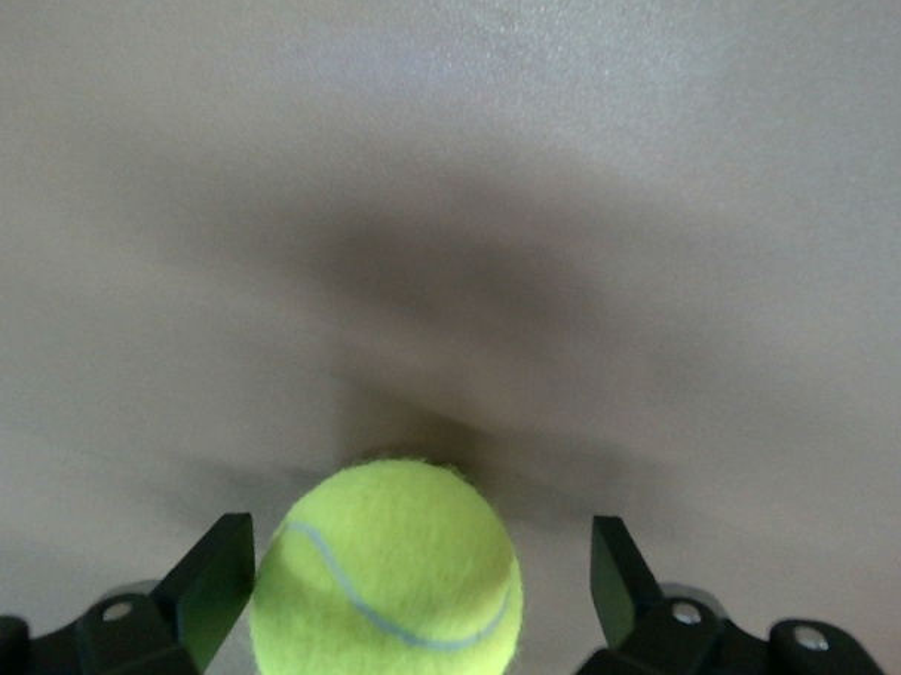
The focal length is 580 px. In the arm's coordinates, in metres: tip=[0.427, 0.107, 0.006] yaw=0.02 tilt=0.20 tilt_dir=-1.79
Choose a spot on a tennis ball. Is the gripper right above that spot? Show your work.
Tennis ball: at (389, 577)
Where the gripper would land: (432, 504)
Offset right in the image ≈ -0.004 m
Offset up in the image ≈ 0.019 m, after correcting for the viewing angle (in raw pixels, the point is below the landing spot)
Image right, in the arm's axes = (cos(yaw), sin(yaw)) = (cos(0.02), sin(0.02)) = (1.000, 0.020)
Image up, in the arm's axes = (-sin(yaw), cos(yaw)) = (-0.020, 1.000)
Move = offset right · image right + offset up · image up = -0.004 · (1.000, 0.020) + 0.019 · (-0.020, 1.000) = (-0.004, 0.019) m
Target = tip + move = (0.427, 0.107) + (-0.004, 0.019) = (0.423, 0.126) m
Length of the move = √((-0.004)² + 0.019²) = 0.019 m
Lined up (within 0.02 m)? 0.019 < 0.02, so yes
